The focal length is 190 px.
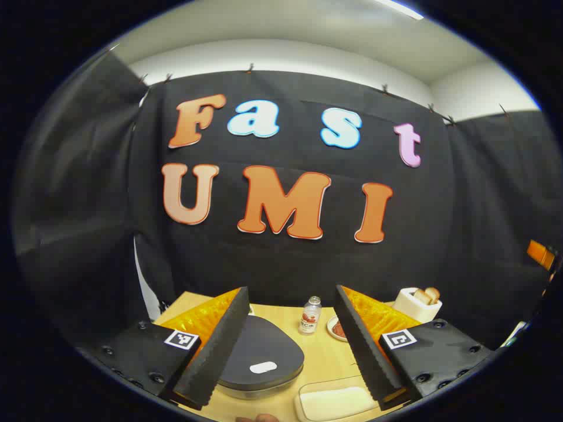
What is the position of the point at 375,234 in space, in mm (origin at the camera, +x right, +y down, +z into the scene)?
(416, 117, 756)

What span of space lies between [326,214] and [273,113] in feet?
1.85

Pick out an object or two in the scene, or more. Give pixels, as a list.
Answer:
- closed rice cooker (261,358)
- table (323,357)

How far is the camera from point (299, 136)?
0.75 metres

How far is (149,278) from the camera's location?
0.88 meters

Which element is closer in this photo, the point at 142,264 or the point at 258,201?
the point at 258,201

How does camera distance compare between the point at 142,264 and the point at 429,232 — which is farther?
the point at 142,264

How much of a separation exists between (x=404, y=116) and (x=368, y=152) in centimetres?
40.5

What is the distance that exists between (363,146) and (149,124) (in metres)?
1.15

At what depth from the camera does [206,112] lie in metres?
0.74

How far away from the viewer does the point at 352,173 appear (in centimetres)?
75.1

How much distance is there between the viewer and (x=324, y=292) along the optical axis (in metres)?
0.79

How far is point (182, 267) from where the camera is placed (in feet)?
2.74

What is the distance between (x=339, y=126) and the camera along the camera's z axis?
0.74 m

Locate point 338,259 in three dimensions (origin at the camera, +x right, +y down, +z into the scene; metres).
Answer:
(0.252, 0.243, 0.777)

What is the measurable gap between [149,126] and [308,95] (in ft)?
2.87

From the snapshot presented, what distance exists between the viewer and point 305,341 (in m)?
0.53
